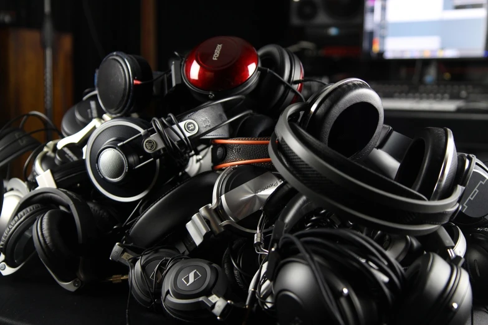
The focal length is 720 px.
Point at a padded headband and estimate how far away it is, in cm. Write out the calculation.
Pixel: (353, 183)
Endpoints: (270, 144), (444, 222)
Span in pixels = sqrt((444 - 270)^2 + (222 - 144)^2) = 191 px
Physical span: about 17.4 cm
Distance = focal length * physical span / span in pixels = 720 * 17.4 / 191 = 65.6 cm
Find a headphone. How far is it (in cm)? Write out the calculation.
Pixel: (353, 183)
Endpoints: (278, 121), (459, 205)
Span in pixels = sqrt((459 - 278)^2 + (205 - 121)^2) = 200 px
Physical span: about 19.3 cm
Distance = focal length * physical span / span in pixels = 720 * 19.3 / 200 = 69.5 cm
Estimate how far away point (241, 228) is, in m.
0.788
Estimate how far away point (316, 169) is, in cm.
65.5
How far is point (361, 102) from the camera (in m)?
0.764
